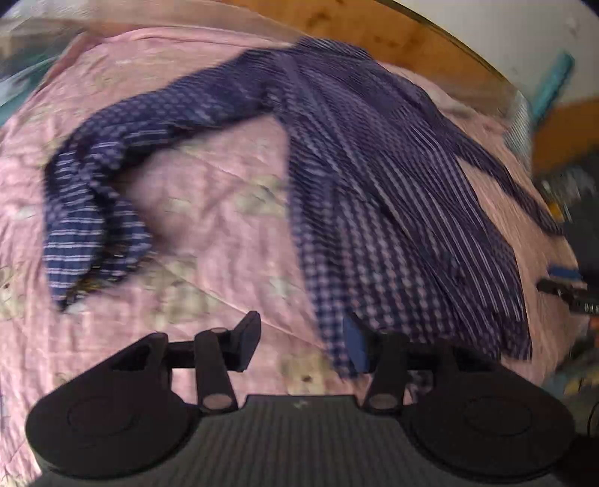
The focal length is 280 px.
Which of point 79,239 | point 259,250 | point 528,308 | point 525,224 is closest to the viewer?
point 79,239

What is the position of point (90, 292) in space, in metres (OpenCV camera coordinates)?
(-0.166, 0.032, 0.171)

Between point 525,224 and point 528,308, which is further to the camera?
point 525,224

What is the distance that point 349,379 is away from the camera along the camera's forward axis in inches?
8.10

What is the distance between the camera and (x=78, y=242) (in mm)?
163

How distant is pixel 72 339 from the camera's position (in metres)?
0.15

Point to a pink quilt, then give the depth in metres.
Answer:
[210,209], 0.247 metres

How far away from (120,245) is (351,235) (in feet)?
0.69

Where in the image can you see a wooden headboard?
[393, 33]

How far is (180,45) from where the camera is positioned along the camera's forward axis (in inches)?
16.20

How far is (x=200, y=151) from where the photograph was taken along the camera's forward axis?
0.28m

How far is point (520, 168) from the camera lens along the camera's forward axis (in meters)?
0.72

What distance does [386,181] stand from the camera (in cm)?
33.5

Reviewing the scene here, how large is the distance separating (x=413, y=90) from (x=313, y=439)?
0.62m

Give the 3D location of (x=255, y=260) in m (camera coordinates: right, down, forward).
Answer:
(-0.039, 0.007, 0.236)

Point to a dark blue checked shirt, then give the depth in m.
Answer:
[374, 180], 0.325 m

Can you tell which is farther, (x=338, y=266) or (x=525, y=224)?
(x=525, y=224)

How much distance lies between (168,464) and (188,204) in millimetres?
236

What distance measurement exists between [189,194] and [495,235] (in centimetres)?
45.0

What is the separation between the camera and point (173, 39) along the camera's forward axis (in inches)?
15.90
